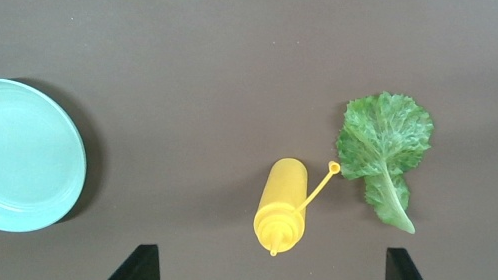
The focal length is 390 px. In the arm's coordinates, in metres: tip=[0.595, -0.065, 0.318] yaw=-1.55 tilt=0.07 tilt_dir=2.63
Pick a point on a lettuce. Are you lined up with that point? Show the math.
Lettuce: at (383, 139)
Where the gripper would land: (299, 118)
Offset right in the image ≈ 0.101 m
Offset up in the image ≈ -0.023 m
Image right, in the arm's axes = (cos(yaw), sin(yaw)) = (cos(-1.55), sin(-1.55)) = (0.021, -1.000)
Image up, in the arm's axes = (-sin(yaw), cos(yaw)) = (1.000, 0.021)
Move = offset right * image right + offset up * image up = 0.101 * (0.021, -1.000) + (-0.023) * (1.000, 0.021) = (-0.021, -0.101) m
Target = tip + move = (0.595, -0.065) + (-0.021, -0.101) = (0.574, -0.166) m
Distance to move = sqrt((-0.021)^2 + (-0.101)^2) = 0.103 m
Lined up (within 0.02 m)? 0.103 >= 0.02, so no
